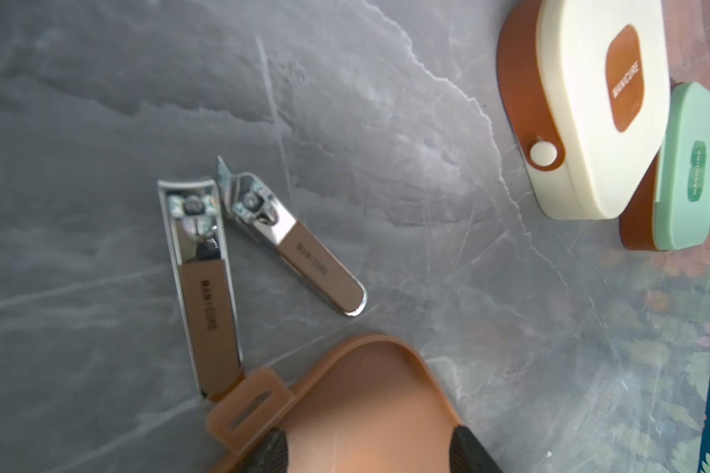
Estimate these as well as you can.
Query: Turning the camera which way, left or right, would succeed in moving the lid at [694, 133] toward the centre of the frame?
Result: right
Query: If this image were a map with north pointing down, which of the slim metal clipper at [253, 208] or the lid would lie further north?
Result: the slim metal clipper
Query: If this photo were printed on thin paper and viewed from the front, which side would the lid be on, left or right?
Result: right
Query: In image coordinates where y increases downward, which object has the smaller y value: the slim metal clipper or the lid?
Result: the lid
